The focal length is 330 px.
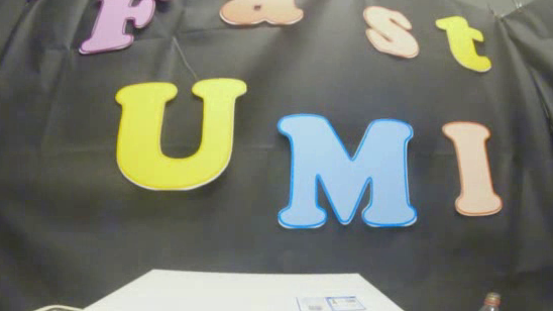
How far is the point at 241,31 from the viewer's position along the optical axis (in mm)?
905

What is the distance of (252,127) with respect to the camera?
830 millimetres

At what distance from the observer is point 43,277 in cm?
65.1

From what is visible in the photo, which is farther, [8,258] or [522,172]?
[522,172]

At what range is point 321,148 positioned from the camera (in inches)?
32.65

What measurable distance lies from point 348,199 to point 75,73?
912mm

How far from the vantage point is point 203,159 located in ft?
2.589

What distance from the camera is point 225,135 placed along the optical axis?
812 millimetres

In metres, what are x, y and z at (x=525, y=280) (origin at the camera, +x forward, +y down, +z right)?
(0.754, 0.403, 0.840)

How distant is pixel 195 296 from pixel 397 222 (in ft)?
1.863

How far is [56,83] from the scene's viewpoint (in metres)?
0.825

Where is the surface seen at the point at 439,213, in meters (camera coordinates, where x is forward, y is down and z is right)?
(0.798, 0.162, 0.453)

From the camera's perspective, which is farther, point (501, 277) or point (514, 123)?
point (514, 123)

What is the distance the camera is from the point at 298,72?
2.897 feet

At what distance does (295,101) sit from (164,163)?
385 millimetres

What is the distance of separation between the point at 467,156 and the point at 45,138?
123.5 cm

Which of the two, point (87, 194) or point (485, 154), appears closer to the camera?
point (87, 194)
